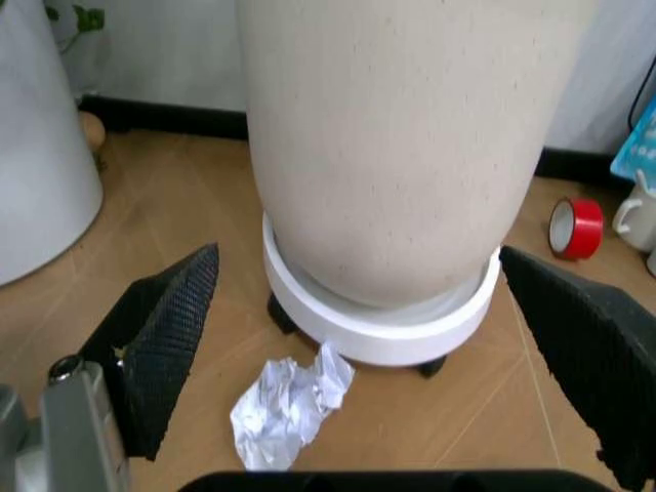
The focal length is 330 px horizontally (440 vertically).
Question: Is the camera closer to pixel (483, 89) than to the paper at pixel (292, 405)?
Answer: yes

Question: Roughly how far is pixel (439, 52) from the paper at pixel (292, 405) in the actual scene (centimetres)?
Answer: about 34.4 cm

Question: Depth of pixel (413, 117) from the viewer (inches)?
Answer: about 10.8 in

